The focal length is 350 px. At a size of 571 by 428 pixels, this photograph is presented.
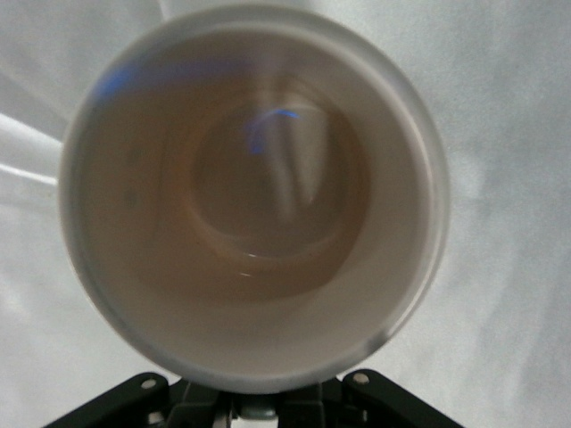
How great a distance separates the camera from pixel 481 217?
18.4cm

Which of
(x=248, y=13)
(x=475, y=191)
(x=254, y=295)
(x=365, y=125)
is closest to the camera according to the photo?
(x=248, y=13)

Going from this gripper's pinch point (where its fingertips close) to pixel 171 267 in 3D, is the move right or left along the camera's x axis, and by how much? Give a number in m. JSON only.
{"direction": "left", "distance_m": 0.027}

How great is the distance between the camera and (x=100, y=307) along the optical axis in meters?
0.080

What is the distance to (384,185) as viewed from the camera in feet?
0.482

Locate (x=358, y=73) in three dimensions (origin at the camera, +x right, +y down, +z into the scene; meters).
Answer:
(0.030, -0.061, 0.147)

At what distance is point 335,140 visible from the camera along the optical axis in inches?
6.20

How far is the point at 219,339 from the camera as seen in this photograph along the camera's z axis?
9.9 cm

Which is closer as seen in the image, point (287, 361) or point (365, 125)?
point (287, 361)

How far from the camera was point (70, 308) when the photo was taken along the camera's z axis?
0.193 meters

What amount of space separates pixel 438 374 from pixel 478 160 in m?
0.126

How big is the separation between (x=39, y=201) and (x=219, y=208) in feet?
0.330

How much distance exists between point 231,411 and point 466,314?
0.147 m

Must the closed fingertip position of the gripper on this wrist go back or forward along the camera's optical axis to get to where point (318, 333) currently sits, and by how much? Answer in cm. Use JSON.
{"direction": "back", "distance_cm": 6.1}

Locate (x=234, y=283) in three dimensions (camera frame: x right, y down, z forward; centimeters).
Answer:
(-2.1, 2.7, 13.3)

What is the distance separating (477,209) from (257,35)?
0.150 meters

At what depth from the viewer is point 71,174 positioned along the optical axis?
3.07 inches

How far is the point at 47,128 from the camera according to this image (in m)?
0.173

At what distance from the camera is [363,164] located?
0.155 metres

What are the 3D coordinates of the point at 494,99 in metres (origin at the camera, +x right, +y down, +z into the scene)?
(0.103, -0.058, 0.171)

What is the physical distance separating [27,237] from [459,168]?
0.232 m

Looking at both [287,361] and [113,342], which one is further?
[113,342]

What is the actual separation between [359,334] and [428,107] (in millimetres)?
126

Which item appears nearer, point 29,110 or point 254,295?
point 254,295

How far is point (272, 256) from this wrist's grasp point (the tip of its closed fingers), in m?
0.040

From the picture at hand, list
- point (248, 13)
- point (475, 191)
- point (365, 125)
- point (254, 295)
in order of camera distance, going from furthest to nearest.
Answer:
point (475, 191) → point (365, 125) → point (254, 295) → point (248, 13)

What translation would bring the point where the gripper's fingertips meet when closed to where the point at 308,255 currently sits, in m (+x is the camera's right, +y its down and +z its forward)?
(0.021, -0.041, 0.001)
